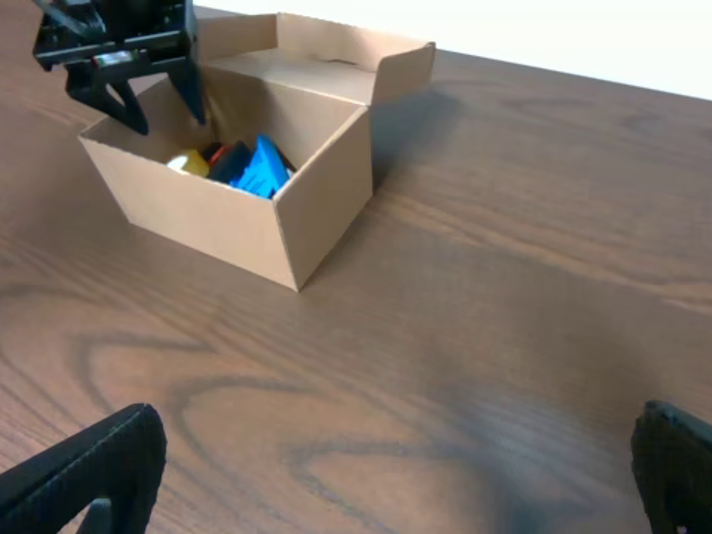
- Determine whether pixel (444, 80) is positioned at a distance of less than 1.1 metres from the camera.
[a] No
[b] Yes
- [b] Yes
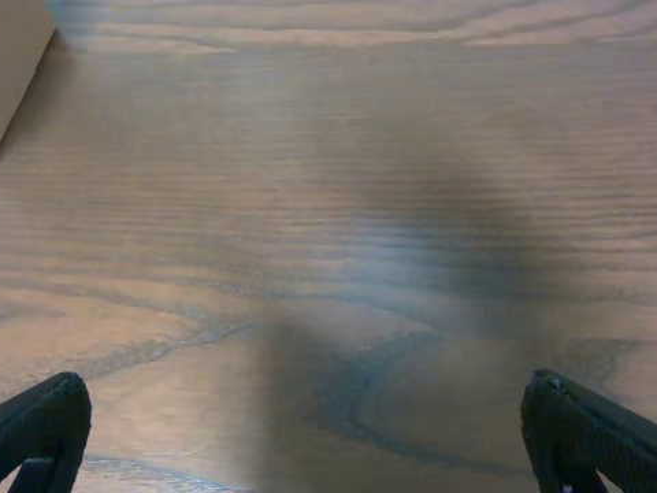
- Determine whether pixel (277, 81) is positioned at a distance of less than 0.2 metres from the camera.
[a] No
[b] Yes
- [a] No
